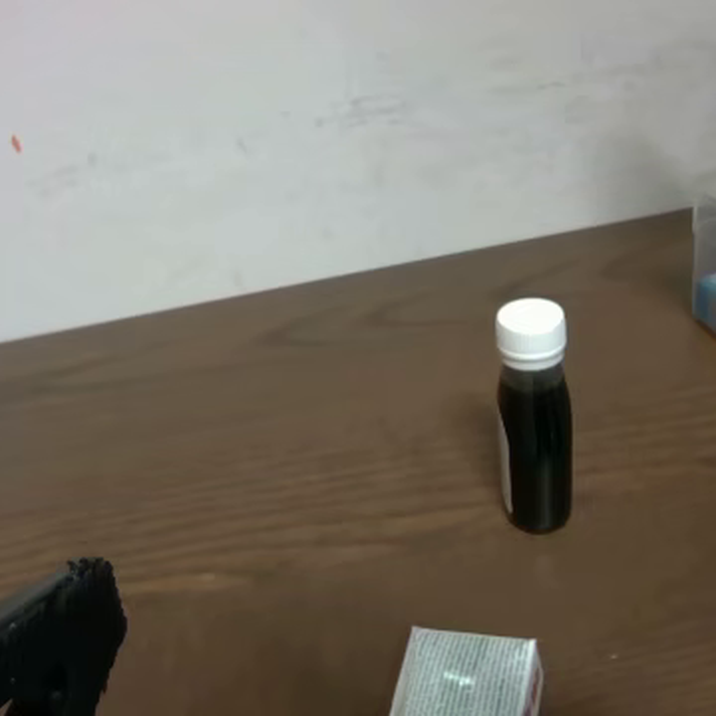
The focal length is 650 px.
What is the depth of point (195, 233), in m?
0.580
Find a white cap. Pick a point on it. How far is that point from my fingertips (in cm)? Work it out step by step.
Where the fingertips would meet: pixel (404, 587), depth ≈ 9.5 cm
White cap: pixel (532, 317), depth ≈ 27.8 cm
Ahead = object depth - fingertip depth = 27.8 - 9.5 = 18.3 cm
Right of the fingertips ≈ 5.3 cm
Down from the fingertips ≈ -5.2 cm
Straight-line distance = √(ahead² + right² + down²) = √(18.3² + 5.3² + (-5.2)²) = 19.7 cm
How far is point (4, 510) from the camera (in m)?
0.390
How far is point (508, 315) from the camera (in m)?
0.280
